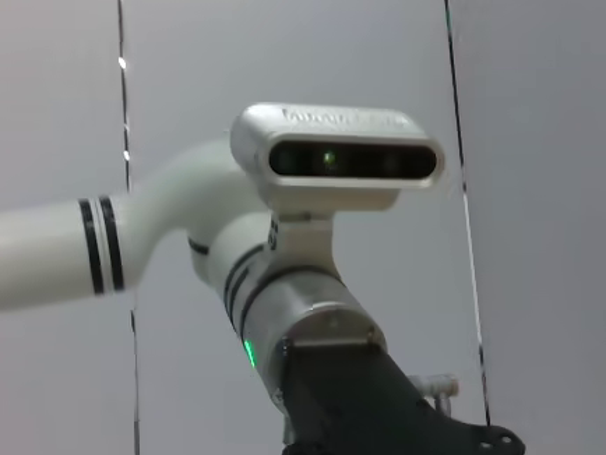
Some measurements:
Could you estimate how far point (173,101) is from the camera? Tell me briefly.
I'd estimate 96.0 centimeters.
How far is point (407,311) from me, looking through this camera? Tell me briefly.
Somewhere near 99.8 centimeters.
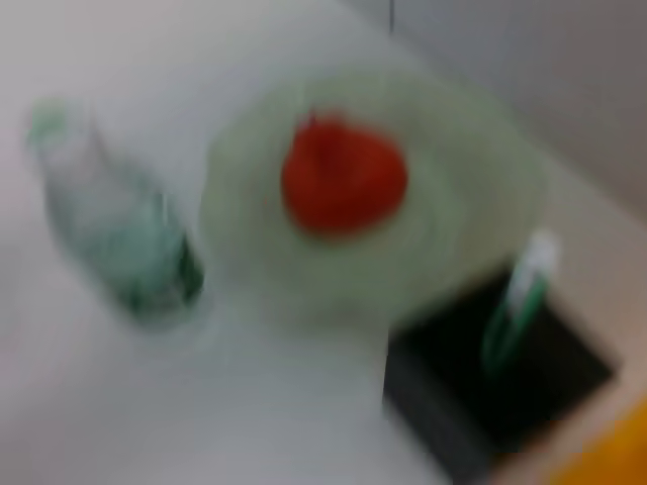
Could you estimate how far point (18,255) is from the camera? Tell me briefly.
I'd estimate 43.7 centimeters.
How far is point (49,379) from me, looking through this camera? Tell me briefly.
Somewhere near 38.3 centimeters.
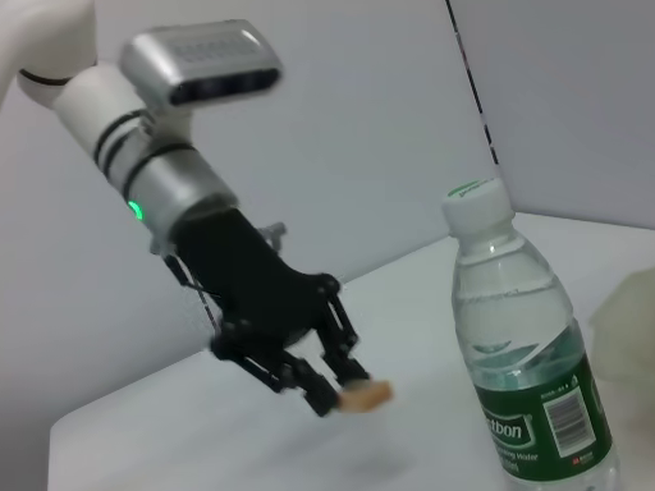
Could you estimate how far point (610,271) is from the camera? Tell me briefly.
I'd estimate 68.5 centimeters.
How far is point (613,33) from me, looking through this camera? Tell me briefly.
Somewhere near 68.8 centimeters.
